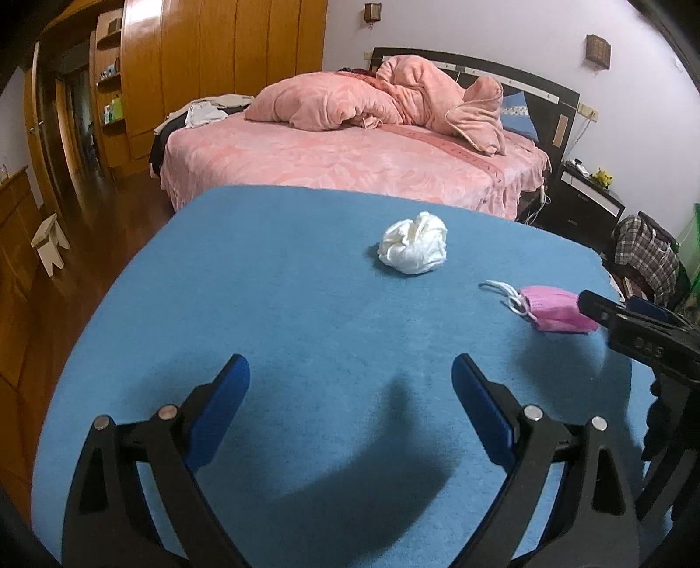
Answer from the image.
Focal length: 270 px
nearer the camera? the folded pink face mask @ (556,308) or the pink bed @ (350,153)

The folded pink face mask.

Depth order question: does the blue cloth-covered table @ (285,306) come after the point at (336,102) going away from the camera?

No.

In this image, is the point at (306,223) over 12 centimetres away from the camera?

Yes.

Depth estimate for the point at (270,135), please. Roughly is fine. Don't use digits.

Sixty-eight centimetres.

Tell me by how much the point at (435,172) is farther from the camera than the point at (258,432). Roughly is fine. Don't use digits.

Forty-five centimetres.

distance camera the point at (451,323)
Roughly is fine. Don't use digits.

Eighteen centimetres.

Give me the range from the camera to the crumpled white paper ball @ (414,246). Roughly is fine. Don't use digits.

Nineteen centimetres.

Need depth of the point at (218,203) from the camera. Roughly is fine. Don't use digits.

Twenty-eight centimetres.

